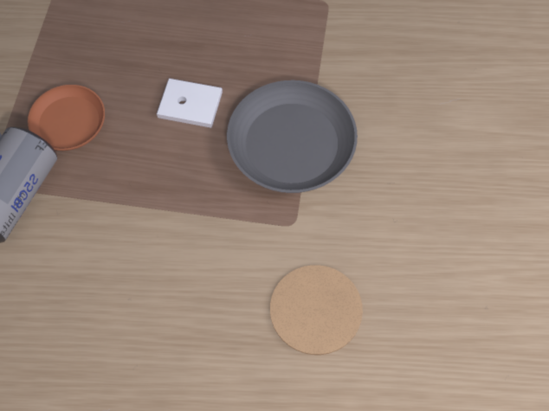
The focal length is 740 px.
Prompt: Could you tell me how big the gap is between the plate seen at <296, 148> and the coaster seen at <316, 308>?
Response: Approximately 8.5 centimetres

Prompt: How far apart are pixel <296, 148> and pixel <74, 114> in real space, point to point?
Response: Approximately 27.9 centimetres

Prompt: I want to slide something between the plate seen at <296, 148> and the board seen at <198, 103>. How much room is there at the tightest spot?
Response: Approximately 2.7 centimetres

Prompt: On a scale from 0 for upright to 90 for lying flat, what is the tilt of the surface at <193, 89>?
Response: Approximately 90 degrees

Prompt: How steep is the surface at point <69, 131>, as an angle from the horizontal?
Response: Approximately 0 degrees

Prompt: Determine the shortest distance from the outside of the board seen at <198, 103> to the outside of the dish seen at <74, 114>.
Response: Approximately 6.3 centimetres

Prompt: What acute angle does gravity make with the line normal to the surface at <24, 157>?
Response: Approximately 32 degrees

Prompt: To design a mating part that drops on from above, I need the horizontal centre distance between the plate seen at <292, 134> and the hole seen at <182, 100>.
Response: Approximately 14.7 centimetres

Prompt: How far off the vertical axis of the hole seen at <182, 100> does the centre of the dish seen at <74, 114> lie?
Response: Approximately 14.1 centimetres

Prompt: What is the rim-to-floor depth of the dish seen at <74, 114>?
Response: Approximately 1.2 centimetres

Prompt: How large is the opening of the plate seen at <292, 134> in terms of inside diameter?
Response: Approximately 14.9 centimetres

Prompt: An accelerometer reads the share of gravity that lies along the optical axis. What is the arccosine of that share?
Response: Approximately 25 degrees

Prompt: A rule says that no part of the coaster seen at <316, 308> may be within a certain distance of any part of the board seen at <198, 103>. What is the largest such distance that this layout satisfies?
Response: Approximately 21.2 centimetres

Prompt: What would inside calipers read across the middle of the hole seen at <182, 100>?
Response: Approximately 1.1 centimetres

